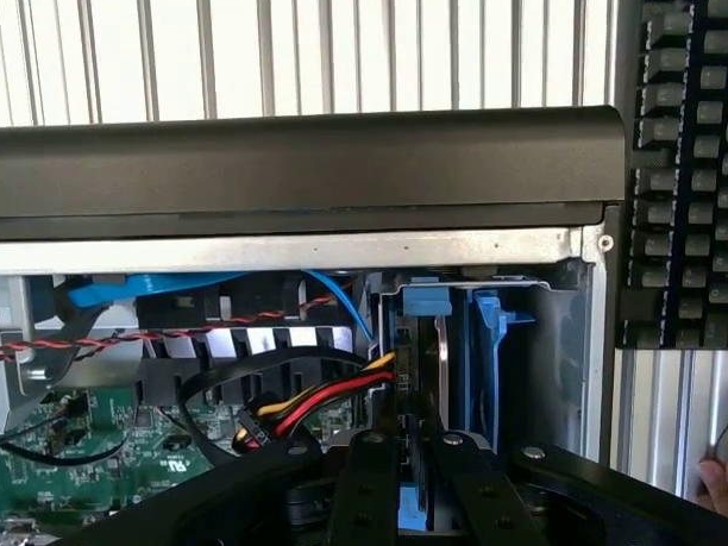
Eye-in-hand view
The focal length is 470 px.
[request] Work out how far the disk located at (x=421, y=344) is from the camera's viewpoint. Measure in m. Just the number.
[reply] 0.170
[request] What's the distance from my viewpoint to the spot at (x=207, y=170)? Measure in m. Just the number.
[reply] 0.146
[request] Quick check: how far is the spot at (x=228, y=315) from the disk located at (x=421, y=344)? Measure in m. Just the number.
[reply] 0.094
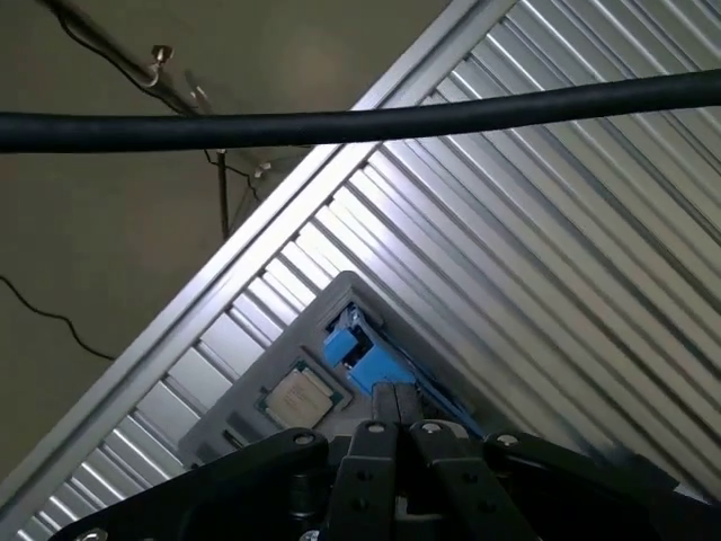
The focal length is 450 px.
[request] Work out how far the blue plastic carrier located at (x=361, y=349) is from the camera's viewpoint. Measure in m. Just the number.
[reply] 0.207
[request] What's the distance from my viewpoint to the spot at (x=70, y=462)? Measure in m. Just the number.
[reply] 0.367
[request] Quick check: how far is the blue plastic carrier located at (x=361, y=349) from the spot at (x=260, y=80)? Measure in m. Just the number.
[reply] 1.165
